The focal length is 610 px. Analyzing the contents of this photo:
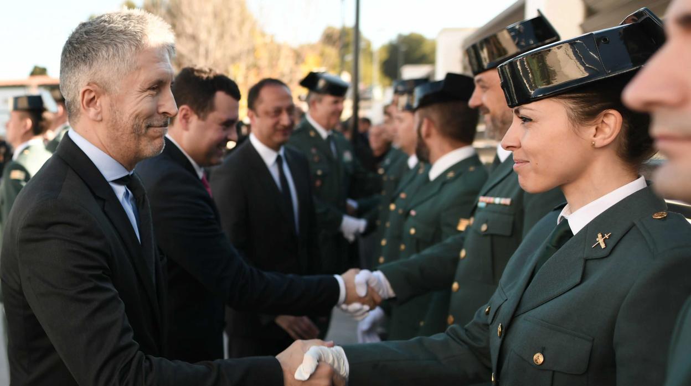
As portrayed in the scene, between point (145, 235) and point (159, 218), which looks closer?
point (145, 235)

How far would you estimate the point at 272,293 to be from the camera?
113 inches

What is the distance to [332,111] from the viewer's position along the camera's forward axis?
6.32 meters

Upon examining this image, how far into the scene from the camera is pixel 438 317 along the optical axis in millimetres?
3441

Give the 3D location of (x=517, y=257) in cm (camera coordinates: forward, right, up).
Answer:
(196, 55, -21)

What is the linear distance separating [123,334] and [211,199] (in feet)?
3.70

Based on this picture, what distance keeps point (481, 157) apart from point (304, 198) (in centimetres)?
239

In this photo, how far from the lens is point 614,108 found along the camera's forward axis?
5.30ft

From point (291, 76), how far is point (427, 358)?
66.1 ft

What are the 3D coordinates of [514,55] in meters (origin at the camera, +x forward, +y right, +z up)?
(2.96, 0.81, 0.66)

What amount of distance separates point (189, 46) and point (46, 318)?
64.2 ft

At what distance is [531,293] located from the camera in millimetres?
1670

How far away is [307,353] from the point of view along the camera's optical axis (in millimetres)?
2107

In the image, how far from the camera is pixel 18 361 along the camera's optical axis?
5.82ft

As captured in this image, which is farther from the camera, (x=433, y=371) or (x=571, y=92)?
(x=433, y=371)

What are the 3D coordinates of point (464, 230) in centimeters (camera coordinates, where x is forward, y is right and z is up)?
(339, 66, -21)

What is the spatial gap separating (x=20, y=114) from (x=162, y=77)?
425 cm

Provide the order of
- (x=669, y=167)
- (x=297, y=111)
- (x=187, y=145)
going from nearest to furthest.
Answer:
(x=669, y=167), (x=187, y=145), (x=297, y=111)

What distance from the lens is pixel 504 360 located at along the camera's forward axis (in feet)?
5.68

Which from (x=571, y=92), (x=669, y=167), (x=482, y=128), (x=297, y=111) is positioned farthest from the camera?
(x=297, y=111)

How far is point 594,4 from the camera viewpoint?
3.07 metres

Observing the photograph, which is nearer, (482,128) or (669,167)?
(669,167)

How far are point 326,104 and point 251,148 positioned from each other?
7.85ft
